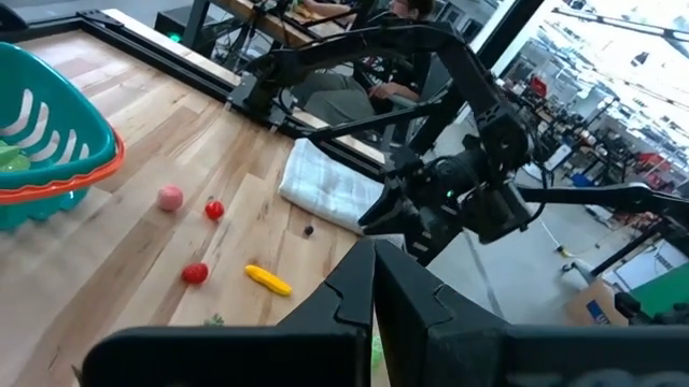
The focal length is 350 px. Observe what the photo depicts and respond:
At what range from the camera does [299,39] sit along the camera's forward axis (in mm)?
1659

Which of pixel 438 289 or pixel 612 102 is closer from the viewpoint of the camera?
pixel 438 289

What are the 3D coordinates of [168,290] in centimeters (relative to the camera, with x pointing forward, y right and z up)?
(38.3, -19.7, -10.4)

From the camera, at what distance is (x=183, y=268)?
0.41 metres

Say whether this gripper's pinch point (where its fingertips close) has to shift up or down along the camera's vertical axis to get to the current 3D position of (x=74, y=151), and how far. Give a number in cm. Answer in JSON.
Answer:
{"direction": "up", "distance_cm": 7.2}

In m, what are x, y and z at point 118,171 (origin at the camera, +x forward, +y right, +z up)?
(0.471, -0.310, 0.034)

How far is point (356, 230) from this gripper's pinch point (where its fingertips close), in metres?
0.53

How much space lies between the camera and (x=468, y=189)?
49.6 centimetres

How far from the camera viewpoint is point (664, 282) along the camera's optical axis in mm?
2944

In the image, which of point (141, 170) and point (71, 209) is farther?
point (141, 170)

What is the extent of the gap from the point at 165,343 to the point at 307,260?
50.4 cm

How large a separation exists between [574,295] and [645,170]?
2.44 m

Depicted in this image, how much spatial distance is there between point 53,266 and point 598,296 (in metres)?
3.40

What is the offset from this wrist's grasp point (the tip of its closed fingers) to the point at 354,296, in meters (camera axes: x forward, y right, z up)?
(-0.042, -0.009, 0.000)

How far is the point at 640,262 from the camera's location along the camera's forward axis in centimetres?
331.6

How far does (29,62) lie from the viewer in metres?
0.39

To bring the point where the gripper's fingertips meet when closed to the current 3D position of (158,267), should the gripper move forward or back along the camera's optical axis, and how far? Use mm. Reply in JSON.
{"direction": "forward", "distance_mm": 288}

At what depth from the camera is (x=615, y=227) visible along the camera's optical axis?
432.7cm

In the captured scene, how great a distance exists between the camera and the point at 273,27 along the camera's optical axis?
1.65 m

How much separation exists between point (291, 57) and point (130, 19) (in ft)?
1.41

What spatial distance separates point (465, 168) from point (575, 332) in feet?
1.61

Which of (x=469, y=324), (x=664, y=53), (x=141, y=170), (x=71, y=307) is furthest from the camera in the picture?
(x=664, y=53)

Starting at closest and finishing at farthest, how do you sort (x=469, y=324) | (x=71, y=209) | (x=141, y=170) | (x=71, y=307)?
(x=469, y=324) → (x=71, y=307) → (x=71, y=209) → (x=141, y=170)

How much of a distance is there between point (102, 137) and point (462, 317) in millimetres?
429

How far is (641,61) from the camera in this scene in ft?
14.09

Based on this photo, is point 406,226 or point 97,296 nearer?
point 97,296

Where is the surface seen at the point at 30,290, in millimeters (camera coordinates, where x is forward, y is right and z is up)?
(315, -289, -86)
